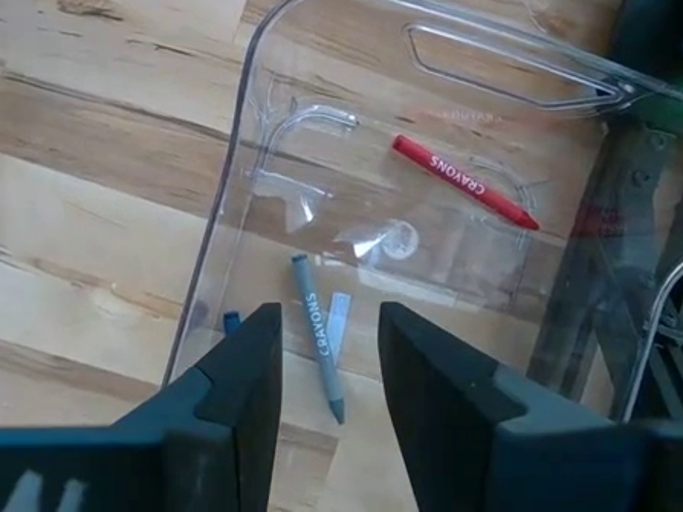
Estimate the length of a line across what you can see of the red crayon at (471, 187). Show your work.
Real span ≈ 8.9 cm
Edge pixels: (394, 139), (538, 228)
Apparent span = √((538 − 394)² + (228 − 139)²) = 169 px
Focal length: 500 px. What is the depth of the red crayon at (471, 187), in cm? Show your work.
Distance = focal length × real span ÷ apparent span = 500 × 8.9 ÷ 169 = 26.3 cm
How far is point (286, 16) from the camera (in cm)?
25.4
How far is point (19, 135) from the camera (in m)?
0.243
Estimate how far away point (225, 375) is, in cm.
7.1
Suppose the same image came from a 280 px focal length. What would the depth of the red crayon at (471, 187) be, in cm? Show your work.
Distance = focal length × real span ÷ apparent span = 280 × 8.9 ÷ 169 = 14.7 cm
